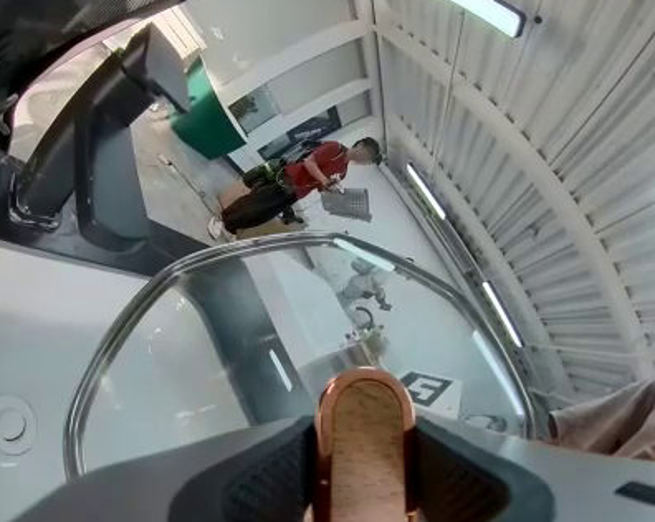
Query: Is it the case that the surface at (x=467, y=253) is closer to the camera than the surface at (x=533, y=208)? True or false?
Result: false
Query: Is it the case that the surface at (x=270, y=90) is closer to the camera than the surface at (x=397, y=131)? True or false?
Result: true
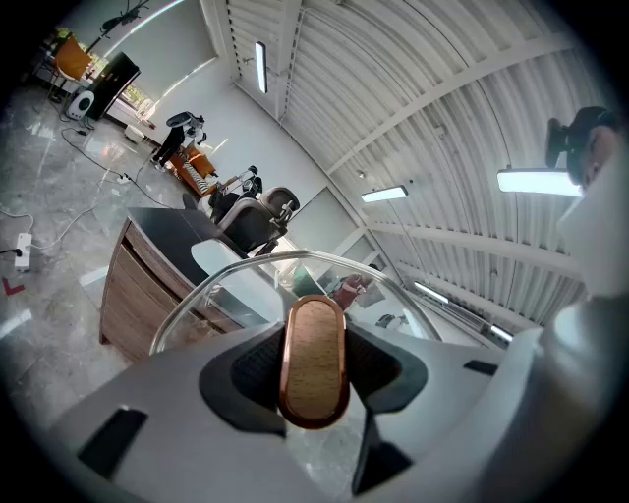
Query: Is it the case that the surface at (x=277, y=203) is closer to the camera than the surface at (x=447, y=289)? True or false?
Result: true
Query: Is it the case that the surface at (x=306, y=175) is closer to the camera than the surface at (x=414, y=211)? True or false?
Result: false
